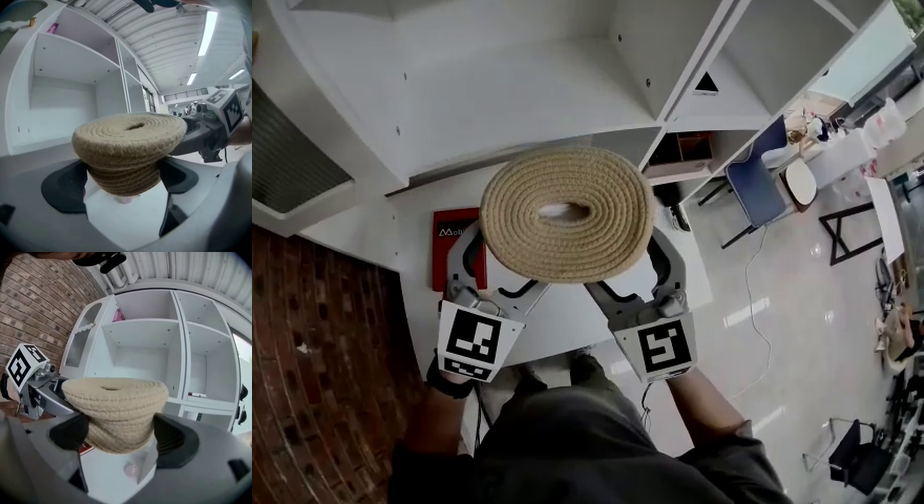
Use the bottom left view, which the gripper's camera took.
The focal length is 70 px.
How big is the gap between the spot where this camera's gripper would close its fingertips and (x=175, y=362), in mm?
307

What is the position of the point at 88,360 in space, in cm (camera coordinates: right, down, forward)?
(-18.4, -8.8, 33.4)

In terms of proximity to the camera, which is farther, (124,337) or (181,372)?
(124,337)

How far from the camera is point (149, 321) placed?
276mm

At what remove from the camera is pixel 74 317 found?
19.46 inches

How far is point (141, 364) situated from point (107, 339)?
285 millimetres

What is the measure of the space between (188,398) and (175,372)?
11.2cm

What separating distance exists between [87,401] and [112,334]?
0.478m

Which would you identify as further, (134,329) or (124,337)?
(124,337)

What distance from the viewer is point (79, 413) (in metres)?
0.060

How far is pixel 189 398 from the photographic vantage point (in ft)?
0.629

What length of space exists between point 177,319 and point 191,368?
32.7 centimetres

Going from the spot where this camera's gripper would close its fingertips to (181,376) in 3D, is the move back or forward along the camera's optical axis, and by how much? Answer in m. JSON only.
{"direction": "forward", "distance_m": 0.104}

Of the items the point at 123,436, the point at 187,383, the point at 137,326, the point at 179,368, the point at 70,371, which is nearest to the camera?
the point at 123,436

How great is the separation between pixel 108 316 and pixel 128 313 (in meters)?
0.252

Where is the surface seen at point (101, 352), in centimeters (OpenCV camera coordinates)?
(-14.5, -15.2, 40.9)

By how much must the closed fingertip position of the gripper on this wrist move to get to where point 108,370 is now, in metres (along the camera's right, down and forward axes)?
(-0.113, -0.104, 0.422)

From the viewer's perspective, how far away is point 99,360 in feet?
1.352

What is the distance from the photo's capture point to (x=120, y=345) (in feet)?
1.860

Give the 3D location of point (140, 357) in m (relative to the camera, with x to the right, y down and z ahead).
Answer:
(0.104, -0.142, 0.515)

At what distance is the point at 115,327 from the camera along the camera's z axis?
357 millimetres

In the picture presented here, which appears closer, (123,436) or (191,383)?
(123,436)

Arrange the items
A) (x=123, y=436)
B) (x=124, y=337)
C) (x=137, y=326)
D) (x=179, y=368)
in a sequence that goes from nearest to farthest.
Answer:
(x=123, y=436), (x=179, y=368), (x=137, y=326), (x=124, y=337)

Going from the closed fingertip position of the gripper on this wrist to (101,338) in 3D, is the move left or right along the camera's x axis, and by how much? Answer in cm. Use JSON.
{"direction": "left", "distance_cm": 13.0}

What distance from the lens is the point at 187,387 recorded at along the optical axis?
0.651 feet

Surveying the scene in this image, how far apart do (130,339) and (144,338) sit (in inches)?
3.81

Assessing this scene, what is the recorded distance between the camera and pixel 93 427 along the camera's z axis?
0.068m
